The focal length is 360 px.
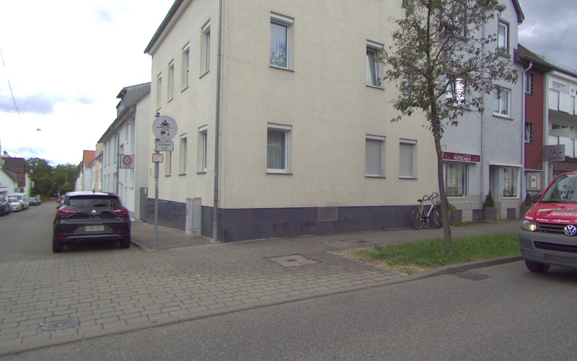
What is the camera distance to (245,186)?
9630 millimetres

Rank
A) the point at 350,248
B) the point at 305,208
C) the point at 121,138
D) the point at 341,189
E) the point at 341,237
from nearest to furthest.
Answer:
the point at 350,248, the point at 341,237, the point at 305,208, the point at 341,189, the point at 121,138

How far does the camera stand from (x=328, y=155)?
11176 mm

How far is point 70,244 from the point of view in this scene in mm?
9096

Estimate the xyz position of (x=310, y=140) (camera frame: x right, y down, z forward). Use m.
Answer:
(0.64, -1.16, 10.80)

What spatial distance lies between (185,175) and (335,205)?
500cm

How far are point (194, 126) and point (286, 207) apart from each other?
382cm

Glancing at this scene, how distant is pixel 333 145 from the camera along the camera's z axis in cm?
1132

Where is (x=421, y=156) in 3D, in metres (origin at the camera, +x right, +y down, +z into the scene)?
(4.97, -0.87, 13.68)

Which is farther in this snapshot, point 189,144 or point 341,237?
point 189,144

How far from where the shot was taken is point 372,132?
12254 mm

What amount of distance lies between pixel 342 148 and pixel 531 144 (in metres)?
13.0

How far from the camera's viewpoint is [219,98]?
9.48 meters

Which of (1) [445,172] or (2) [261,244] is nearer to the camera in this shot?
(2) [261,244]

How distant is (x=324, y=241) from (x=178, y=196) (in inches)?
232

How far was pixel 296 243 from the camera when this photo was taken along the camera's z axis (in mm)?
8890

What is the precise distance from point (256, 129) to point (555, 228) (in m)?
6.78

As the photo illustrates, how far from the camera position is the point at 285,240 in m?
9.24

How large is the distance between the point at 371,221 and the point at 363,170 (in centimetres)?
166

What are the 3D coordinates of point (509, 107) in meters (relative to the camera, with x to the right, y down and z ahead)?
(10.52, -3.34, 17.68)

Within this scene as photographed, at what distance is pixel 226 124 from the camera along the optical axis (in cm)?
935

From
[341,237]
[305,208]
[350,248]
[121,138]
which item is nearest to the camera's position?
[350,248]

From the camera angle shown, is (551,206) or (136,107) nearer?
(551,206)
